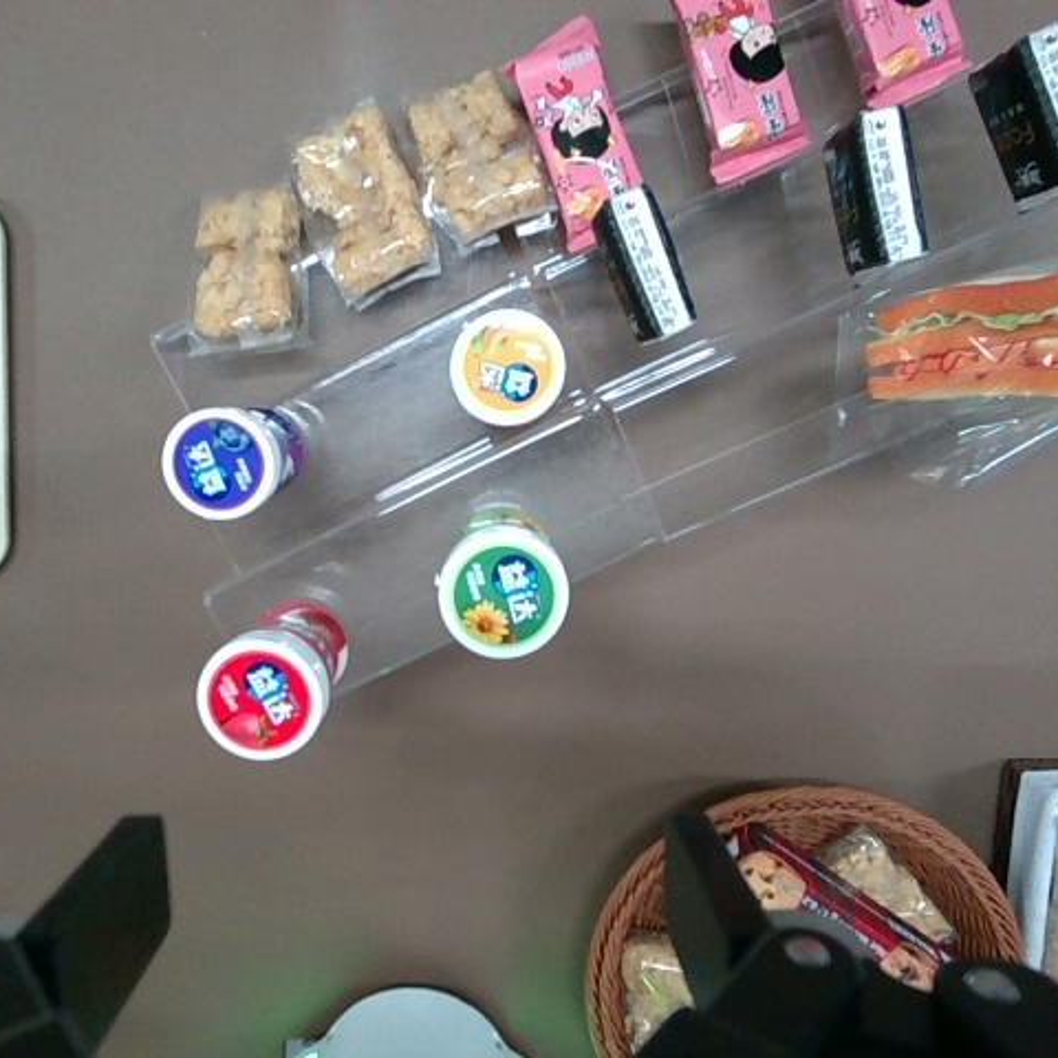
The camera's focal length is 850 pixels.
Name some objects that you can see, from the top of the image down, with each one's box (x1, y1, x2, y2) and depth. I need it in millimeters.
pink snack package: [672, 0, 811, 185]; 481 mm
pink snack package: [509, 15, 641, 251]; 484 mm
clear wrapped snack: [408, 71, 553, 249]; 507 mm
clear wrapped snack: [293, 101, 439, 309]; 514 mm
black snack package: [824, 106, 928, 276]; 413 mm
black snack package: [593, 185, 697, 342]; 421 mm
clear wrapped snack: [192, 187, 306, 350]; 515 mm
brown wicker basket: [586, 787, 1025, 1058]; 572 mm
clear wrapped snack: [818, 827, 957, 946]; 568 mm

